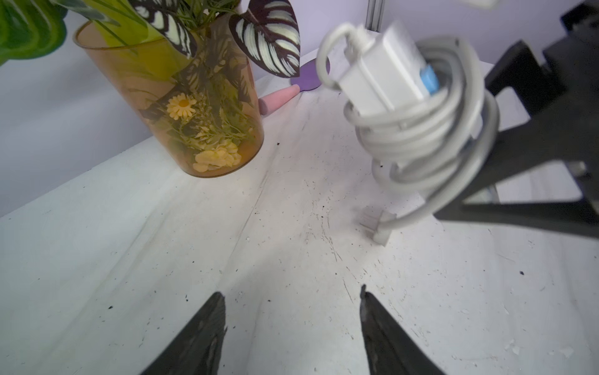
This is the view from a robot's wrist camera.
Moving straight along its axis, the tool tip reaches the level of the potted plant after 153 mm.
Aiming the tool tip at the purple trowel without moving forward requires 22 mm left and 50 mm up.
The depth of the purple trowel is 371 mm.
Relative to the end effector, the potted plant falls on the left.
